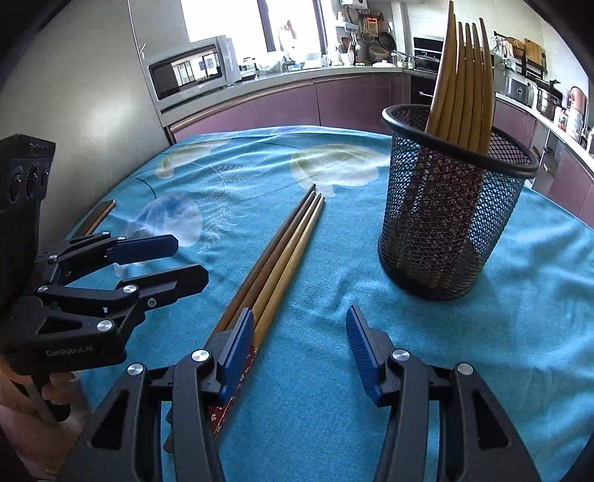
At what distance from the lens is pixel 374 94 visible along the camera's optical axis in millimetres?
1307

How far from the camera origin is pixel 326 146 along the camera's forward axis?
287mm

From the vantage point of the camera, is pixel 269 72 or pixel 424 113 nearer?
pixel 424 113

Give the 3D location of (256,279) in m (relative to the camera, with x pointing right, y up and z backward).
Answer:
(-0.028, -0.016, -0.152)

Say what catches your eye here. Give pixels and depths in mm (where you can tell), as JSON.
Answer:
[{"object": "microwave", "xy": [193, 74], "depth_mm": 600}, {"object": "brown strip", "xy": [98, 215]}]

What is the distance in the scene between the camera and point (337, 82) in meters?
0.969

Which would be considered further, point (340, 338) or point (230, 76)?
point (230, 76)

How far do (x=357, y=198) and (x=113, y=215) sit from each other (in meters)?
0.362

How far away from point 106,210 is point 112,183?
0.564 feet

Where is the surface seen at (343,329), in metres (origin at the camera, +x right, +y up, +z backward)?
(0.026, -0.042, -0.125)

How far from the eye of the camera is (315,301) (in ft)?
0.460

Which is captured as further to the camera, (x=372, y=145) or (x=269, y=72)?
(x=269, y=72)

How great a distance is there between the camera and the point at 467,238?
3.55 inches

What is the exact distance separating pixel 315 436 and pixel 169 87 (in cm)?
100.6

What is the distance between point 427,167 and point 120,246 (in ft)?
0.650

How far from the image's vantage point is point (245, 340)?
0.323 ft

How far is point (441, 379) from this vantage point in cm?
6.1

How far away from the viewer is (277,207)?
0.691 feet
